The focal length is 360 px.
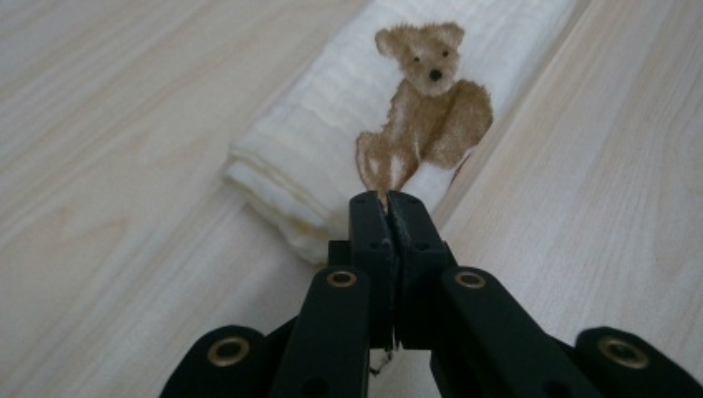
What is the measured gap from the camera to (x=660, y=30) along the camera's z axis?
0.551ft

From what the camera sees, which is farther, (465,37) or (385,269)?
(465,37)

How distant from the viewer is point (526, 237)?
12.9cm

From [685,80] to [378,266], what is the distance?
0.576ft

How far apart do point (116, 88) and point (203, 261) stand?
0.284 ft

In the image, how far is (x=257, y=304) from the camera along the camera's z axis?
11.9 centimetres

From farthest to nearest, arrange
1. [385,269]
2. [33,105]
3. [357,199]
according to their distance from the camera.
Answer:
[33,105]
[357,199]
[385,269]

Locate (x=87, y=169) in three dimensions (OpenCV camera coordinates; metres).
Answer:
(-0.100, -0.011, 0.135)

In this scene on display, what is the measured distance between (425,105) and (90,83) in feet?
0.460

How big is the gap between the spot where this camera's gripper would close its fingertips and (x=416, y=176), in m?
0.026

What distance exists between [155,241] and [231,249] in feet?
0.090

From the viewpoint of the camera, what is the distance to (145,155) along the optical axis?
0.138 meters

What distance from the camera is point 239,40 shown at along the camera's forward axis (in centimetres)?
16.0

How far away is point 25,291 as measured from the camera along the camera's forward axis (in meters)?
0.119

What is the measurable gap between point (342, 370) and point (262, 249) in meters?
0.081

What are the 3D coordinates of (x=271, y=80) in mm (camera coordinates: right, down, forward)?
(-33, -50, 152)

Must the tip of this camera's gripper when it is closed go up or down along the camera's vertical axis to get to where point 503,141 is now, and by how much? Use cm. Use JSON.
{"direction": "up", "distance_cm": 2.9}

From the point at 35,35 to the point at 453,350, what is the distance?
0.211 meters

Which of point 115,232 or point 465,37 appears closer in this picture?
point 115,232

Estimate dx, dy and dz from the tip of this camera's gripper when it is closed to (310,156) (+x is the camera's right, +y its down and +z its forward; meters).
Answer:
(-0.026, -0.023, 0.026)

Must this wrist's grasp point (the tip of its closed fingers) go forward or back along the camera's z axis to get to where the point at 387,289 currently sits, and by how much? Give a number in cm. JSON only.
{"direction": "back", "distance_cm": 3.5}

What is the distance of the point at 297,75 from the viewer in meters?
0.153

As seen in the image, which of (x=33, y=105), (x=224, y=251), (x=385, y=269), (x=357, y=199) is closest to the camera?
(x=385, y=269)

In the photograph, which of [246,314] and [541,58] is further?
[541,58]

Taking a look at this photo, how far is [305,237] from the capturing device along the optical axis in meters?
0.126

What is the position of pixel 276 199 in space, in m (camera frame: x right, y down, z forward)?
(-0.027, 0.001, 0.132)

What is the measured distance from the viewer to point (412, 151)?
0.440ft
